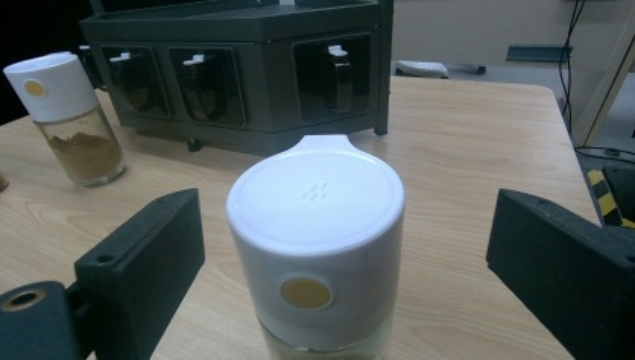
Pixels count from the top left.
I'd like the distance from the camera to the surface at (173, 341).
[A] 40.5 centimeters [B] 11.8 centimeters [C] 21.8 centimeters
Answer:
C
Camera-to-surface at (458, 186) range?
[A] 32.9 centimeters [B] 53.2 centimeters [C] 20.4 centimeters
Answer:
A
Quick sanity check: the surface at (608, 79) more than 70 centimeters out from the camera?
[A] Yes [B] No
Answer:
A
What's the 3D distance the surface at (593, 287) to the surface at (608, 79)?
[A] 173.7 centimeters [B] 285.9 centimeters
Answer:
A
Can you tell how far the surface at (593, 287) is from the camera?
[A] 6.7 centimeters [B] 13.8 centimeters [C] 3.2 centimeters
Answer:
A
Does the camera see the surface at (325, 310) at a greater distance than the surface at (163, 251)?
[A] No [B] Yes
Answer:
B
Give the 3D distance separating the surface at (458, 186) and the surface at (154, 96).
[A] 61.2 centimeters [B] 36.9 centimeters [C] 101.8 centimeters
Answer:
B
